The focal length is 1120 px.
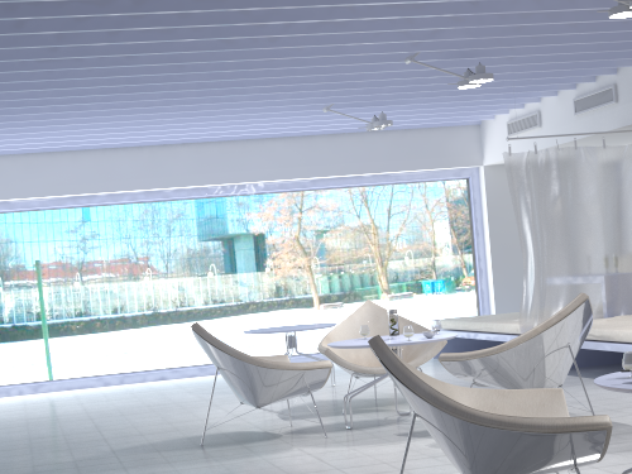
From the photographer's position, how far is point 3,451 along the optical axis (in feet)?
23.6

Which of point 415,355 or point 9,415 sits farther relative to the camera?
point 9,415

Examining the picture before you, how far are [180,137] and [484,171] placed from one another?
137 inches

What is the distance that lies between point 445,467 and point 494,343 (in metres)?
6.47

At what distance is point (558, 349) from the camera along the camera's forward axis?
638 centimetres

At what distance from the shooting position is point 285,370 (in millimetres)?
6563

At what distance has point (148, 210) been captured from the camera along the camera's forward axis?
1335 centimetres

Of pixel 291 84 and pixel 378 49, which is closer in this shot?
pixel 378 49

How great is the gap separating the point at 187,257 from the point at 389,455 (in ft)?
25.7

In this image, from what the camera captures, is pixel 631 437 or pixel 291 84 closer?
pixel 631 437

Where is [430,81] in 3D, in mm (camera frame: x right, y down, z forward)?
(932, -1271, 9431)

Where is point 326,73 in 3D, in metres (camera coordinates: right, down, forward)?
(0.07, -1.21, 8.46)

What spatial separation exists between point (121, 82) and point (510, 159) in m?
3.43

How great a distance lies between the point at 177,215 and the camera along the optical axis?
44.1ft

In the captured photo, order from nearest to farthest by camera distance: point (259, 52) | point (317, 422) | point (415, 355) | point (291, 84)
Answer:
point (317, 422), point (259, 52), point (415, 355), point (291, 84)

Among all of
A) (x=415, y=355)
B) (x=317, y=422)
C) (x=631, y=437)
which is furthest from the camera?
(x=415, y=355)

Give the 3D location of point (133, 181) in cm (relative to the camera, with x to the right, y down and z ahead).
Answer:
(-189, -58, 1154)

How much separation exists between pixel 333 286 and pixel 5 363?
4076 millimetres

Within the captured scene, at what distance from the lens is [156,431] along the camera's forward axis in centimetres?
761

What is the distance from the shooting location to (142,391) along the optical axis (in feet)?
34.9

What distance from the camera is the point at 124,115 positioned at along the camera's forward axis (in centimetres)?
945

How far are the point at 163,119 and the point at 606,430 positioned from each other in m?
6.88

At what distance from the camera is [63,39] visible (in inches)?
258
